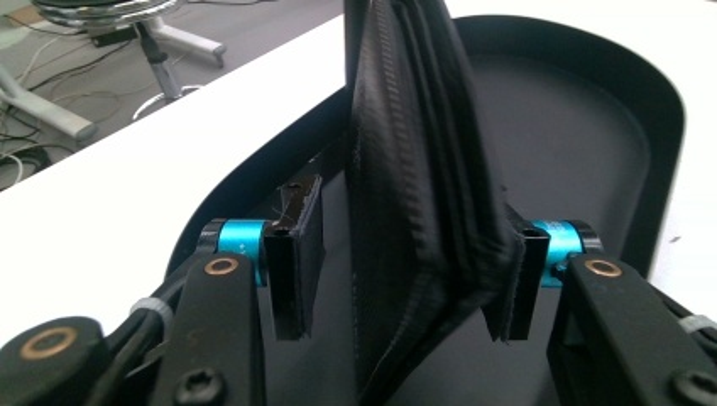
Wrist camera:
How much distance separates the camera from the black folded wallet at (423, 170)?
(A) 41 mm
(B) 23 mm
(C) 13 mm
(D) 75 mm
(D)
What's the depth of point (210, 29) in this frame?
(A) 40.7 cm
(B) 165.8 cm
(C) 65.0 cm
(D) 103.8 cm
(B)
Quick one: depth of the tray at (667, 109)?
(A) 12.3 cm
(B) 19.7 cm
(B)
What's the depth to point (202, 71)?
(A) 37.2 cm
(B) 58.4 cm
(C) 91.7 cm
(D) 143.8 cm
(D)
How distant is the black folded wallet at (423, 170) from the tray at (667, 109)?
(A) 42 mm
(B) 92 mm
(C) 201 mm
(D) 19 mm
(C)
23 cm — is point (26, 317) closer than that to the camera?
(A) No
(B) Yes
(B)
